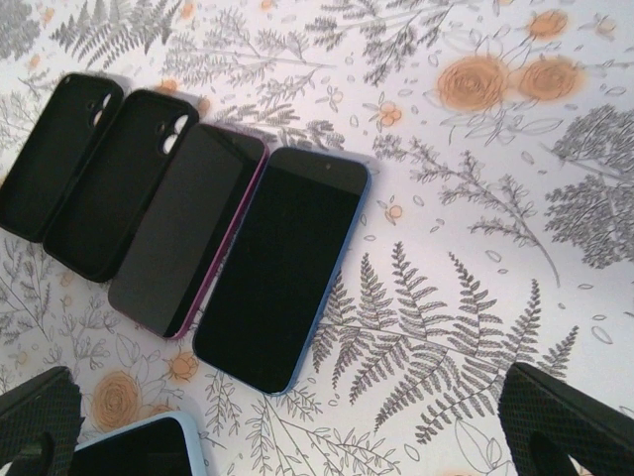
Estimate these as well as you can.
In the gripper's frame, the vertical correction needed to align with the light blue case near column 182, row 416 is 5.3 in down.
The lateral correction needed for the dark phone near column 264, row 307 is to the left.
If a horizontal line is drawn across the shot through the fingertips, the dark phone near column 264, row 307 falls above it.
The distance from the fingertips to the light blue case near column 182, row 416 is 7.4 in.
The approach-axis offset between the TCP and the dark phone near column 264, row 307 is 5.5 in.
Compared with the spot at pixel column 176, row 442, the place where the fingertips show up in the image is higher.
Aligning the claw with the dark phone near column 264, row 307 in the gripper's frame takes 0.7 in left and 2.9 in down.
